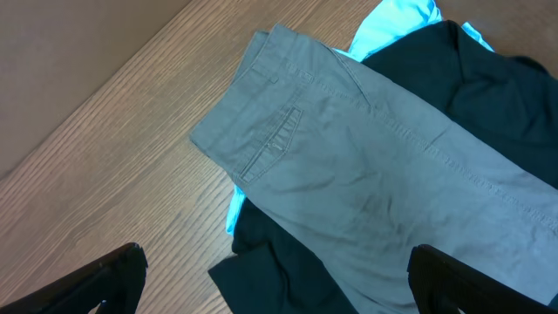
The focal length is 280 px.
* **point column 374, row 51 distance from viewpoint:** 42.0 cm
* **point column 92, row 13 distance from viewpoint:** 37.6 cm
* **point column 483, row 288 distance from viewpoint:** 6.4 cm
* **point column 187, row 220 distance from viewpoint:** 42.7 cm
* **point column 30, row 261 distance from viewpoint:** 44.5 cm
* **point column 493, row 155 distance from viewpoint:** 37.2 cm
